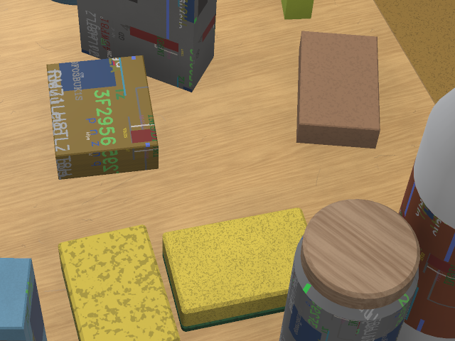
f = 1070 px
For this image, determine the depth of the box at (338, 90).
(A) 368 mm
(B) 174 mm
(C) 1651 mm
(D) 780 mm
D
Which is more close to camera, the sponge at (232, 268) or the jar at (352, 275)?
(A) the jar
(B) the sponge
A
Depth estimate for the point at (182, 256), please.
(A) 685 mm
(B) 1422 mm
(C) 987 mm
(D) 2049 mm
A
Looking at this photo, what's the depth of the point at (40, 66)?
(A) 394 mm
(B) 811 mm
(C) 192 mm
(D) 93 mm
B
